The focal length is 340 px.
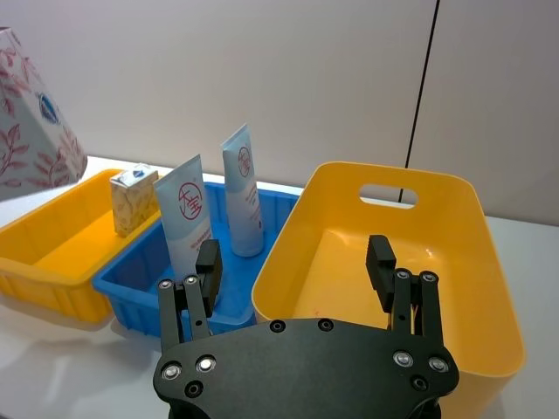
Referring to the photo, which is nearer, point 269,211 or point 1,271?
point 1,271

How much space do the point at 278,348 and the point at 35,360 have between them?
359mm

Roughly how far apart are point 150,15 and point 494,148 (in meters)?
0.601

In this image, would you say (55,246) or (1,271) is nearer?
(1,271)

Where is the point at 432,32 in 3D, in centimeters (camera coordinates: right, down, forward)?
(21.1, -24.3, 47.2)

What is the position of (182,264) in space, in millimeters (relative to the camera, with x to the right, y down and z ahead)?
(-98, 57, 343)

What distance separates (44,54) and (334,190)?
65.7cm

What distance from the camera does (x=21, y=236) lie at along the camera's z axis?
0.435m

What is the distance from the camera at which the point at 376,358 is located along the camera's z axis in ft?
0.357

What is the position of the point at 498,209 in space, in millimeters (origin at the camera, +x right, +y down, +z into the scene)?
(362, 3, 567)

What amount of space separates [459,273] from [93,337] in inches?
15.83

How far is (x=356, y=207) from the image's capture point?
1.482 feet

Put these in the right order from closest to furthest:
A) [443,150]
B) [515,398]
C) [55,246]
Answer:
[515,398], [55,246], [443,150]

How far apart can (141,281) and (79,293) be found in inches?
2.55

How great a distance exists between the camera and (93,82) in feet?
2.232

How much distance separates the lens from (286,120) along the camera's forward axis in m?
0.603

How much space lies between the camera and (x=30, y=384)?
0.326 meters

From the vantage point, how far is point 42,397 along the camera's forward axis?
0.316m

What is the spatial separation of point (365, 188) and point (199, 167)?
1.197 ft

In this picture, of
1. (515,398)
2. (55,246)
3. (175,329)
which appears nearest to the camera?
(175,329)

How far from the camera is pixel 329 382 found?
4.04 inches

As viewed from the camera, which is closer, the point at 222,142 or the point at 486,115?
the point at 486,115

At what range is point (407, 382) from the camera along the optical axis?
0.101 meters
